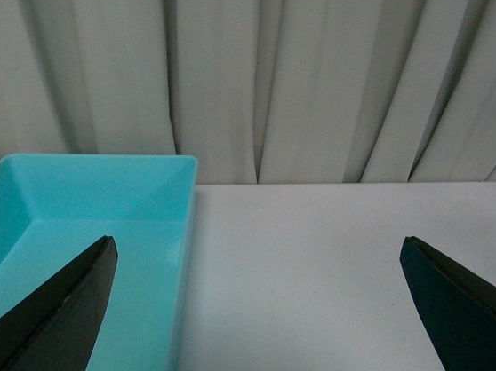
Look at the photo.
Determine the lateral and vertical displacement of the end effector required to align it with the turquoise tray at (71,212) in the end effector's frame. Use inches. Left 8.3 inches, down 9.0 inches.
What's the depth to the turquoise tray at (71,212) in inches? About 18.9 inches.
